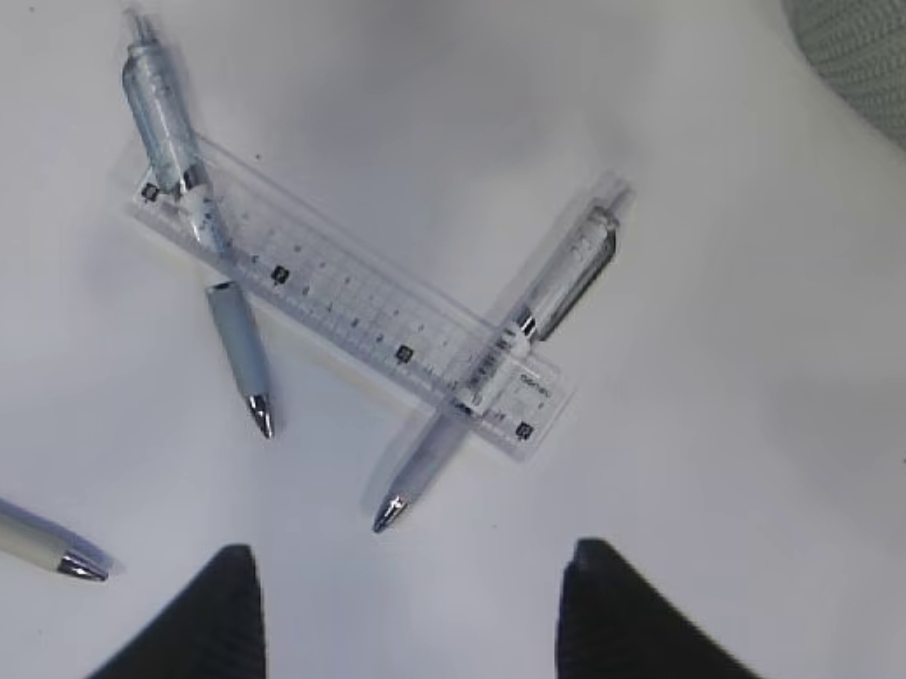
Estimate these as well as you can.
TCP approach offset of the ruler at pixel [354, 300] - 0.180 metres
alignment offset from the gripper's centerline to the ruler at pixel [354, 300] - left by 0.015 metres, down by 0.021 metres
